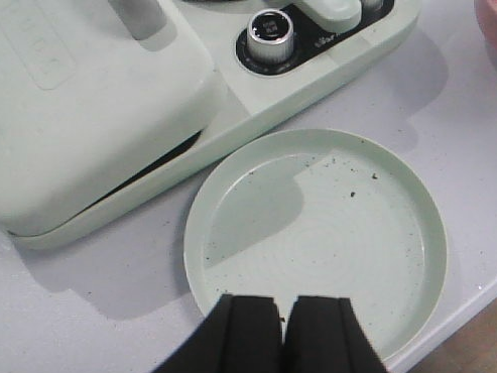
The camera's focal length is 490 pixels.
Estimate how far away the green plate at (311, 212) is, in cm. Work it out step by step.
Actual span ~ 18.4 cm
Edge pixels: (194, 202), (446, 266)
Apparent span = sqrt((446 - 194)**2 + (266 - 202)**2) = 260 px
Distance = focal length * actual span / apparent span = 490 * 18.4 / 260 = 34.7 cm
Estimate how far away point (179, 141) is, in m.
0.307
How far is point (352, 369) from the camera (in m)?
0.087
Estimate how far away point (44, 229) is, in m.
0.299
